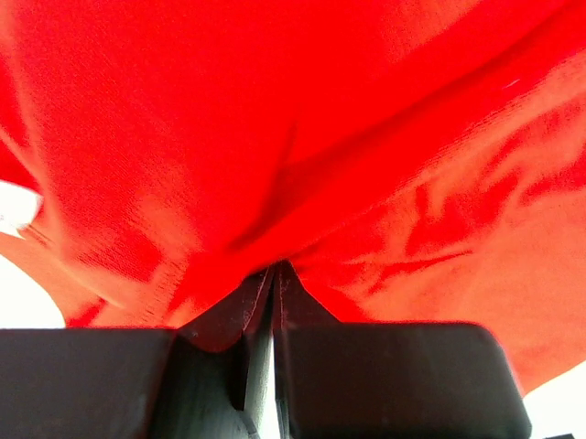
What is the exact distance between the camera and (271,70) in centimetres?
9.7

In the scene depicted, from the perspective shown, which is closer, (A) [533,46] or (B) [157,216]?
(A) [533,46]

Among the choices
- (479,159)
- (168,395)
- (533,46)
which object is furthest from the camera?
(479,159)

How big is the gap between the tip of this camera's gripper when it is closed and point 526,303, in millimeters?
120

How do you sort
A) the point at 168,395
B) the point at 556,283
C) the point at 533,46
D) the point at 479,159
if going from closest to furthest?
the point at 168,395
the point at 533,46
the point at 479,159
the point at 556,283

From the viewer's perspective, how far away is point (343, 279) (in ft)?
0.471

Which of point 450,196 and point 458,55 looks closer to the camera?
point 458,55

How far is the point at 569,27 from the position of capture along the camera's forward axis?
0.092 metres

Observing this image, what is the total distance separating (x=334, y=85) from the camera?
101mm

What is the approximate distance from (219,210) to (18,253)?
3.22 inches

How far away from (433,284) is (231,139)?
0.104 m

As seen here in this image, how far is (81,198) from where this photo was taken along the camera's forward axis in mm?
117

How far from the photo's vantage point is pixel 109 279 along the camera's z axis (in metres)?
0.138

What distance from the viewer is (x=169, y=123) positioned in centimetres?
10.6

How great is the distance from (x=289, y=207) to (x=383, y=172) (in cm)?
3.3

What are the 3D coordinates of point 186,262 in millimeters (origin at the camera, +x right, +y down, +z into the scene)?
(-39, 14, 136)

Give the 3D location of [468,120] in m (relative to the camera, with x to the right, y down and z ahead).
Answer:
(0.052, -0.031, 0.104)

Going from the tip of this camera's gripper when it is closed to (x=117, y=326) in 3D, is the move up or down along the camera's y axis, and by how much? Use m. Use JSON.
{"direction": "down", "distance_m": 0.029}

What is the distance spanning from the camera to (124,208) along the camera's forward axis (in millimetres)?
121

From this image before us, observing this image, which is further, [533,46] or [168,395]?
[533,46]

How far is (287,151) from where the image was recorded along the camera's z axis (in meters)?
0.112

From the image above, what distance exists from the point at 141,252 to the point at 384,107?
0.098 metres

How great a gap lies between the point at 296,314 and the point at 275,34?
2.79 inches

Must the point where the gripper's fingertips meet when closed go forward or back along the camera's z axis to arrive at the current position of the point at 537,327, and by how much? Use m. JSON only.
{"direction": "forward", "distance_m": 0.027}

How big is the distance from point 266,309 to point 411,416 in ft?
0.210

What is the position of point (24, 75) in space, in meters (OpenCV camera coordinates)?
(-0.070, -0.040, 0.094)

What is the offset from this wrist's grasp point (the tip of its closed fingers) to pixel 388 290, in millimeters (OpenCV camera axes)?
(47, 10, 1)
